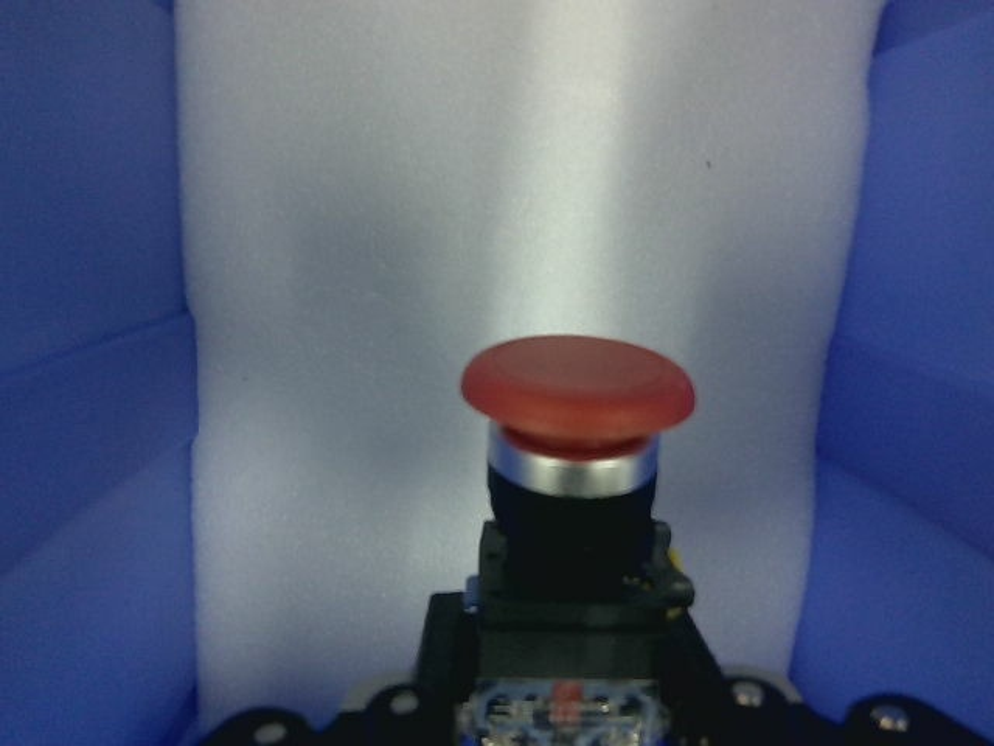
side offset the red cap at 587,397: Right by 0.003 meters.
